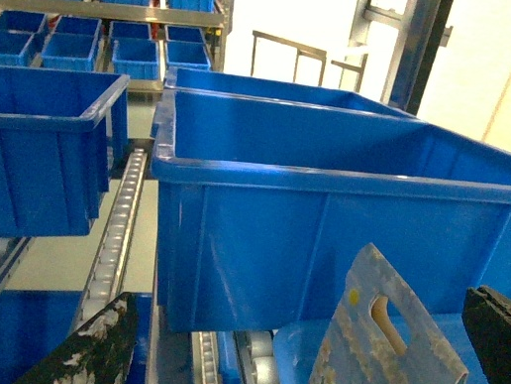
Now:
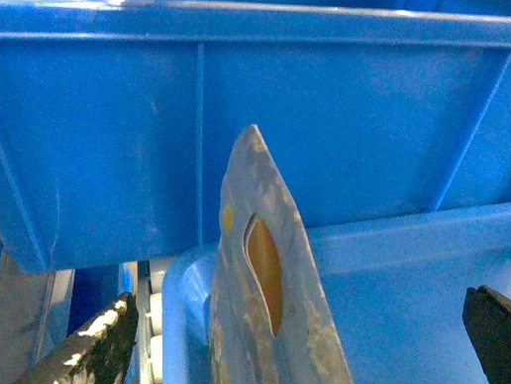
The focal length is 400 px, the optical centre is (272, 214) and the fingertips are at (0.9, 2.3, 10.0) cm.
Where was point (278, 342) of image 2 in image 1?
[406, 356]
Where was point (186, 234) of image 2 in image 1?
[290, 313]
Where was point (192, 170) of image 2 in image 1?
[305, 270]
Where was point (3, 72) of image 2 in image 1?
[222, 203]
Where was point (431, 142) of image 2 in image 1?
[459, 262]
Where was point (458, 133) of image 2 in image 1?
[479, 257]
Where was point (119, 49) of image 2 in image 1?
[283, 194]
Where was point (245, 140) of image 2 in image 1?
[367, 251]
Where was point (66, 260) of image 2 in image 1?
[208, 324]
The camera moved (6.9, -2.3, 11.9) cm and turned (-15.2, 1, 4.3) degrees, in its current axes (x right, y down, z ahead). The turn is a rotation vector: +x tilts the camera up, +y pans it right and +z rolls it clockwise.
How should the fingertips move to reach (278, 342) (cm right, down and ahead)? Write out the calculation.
In image 1: (406, 356)
Lens distortion: small
With the camera's turn undone = (406, 356) rotated by (15.2, -1, -4.3) degrees = (397, 235)
Shift in x = 397 − 278 = 119 px
Pixels from centre = 397 − 272 = 125 px
Depth = (focal length × move right − pixels from centre × move ahead) ÷ shift = (400 × 6.9 − 125 × 11.9) ÷ 119 = (2760 − 1487.5) ÷ 119 = 1272.5 ÷ 119 = 10.7 cm
Right of the camera = (x − centre x) × depth ÷ focal length = (278 − 272) × 10.7 ÷ 400 = 0.2 cm
Down from the camera = (y − centre y) × depth ÷ focal length = (342 − 214) × 10.7 ÷ 400 = 3.4 cm
From the fingertips = (right, down, depth) − fingertips = (0.2, 3.4, 10.7) − (0.9, 2.3, 10.0) = (-0.7, 1.1, 0.7) cm
Is that point where the fingertips would close? maybe
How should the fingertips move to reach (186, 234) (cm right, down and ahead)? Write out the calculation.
In image 1: (290, 313)
Lens distortion: small
With the camera's turn undone = (290, 313) rotated by (15.2, -1, -4.3) degrees = (286, 204)
Shift in x = 286 − 186 = 100 px
Pixels from centre = 286 − 272 = 14 px
Depth = (focal length × move right − pixels from centre × move ahead) ÷ shift = (400 × 6.9 − 14 × 11.9) ÷ 100 = (2760 − 166.6) ÷ 100 = 2593.4 ÷ 100 = 25.9 cm
Right of the camera = (x − centre x) × depth ÷ focal length = (186 − 272) × 25.9 ÷ 400 = -5.6 cm
Down from the camera = (y − centre y) × depth ÷ focal length = (234 − 214) × 25.9 ÷ 400 = 1.3 cm
From the fingertips = (right, down, depth) − fingertips = (-5.6, 1.3, 25.9) − (0.9, 2.3, 10.0) = (-6.5, -1.0, 15.9) cm
Is that point where the fingertips would close? no
